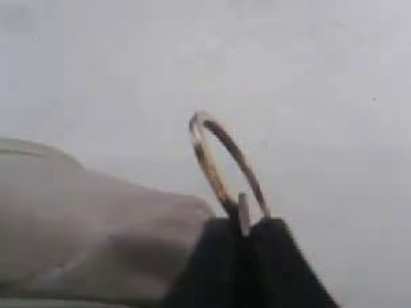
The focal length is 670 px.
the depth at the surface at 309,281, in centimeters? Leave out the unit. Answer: 9.4
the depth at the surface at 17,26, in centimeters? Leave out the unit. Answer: 47.7
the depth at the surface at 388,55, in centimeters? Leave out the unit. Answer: 39.8
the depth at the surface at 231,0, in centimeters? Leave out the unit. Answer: 45.6
